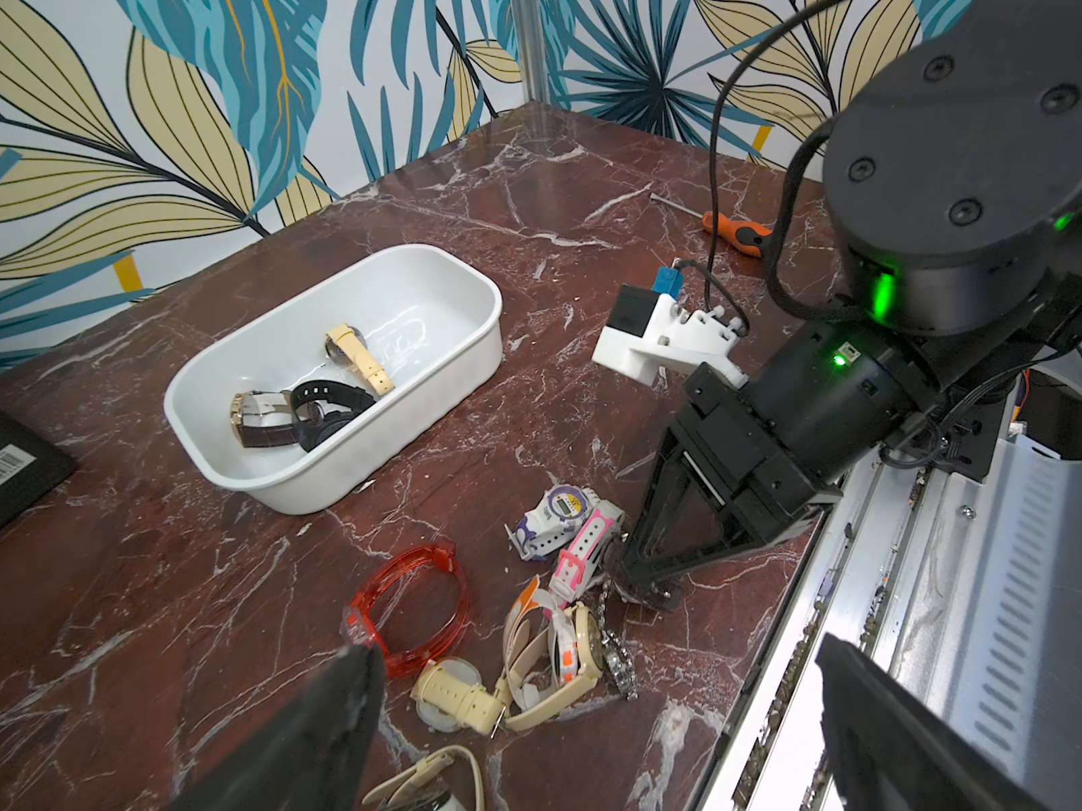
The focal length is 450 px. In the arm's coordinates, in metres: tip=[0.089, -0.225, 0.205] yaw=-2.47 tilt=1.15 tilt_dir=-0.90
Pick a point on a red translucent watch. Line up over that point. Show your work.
Red translucent watch: at (434, 555)
Spot straight below the gripper: (602, 747)
Gap right in the image ~ -0.115 m
Gap up in the image ~ 0.100 m
Image right, in the arm's axes = (cos(yaw), sin(yaw)) = (cos(-2.47), sin(-2.47)) = (-0.783, -0.622)
Image up, in the arm's axes = (-sin(yaw), cos(yaw)) = (0.622, -0.783)
Move = gap right * image right + gap up * image up = -0.115 * (-0.783, -0.622) + 0.100 * (0.622, -0.783) = (0.152, -0.007) m
Goal = tip + move = (0.089, -0.225) + (0.152, -0.007) = (0.241, -0.232) m
Distance to move = sqrt(0.152**2 + (-0.007)**2) = 0.152 m
Lined up to begin with (within 0.02 m)? 0.152 >= 0.02, so no
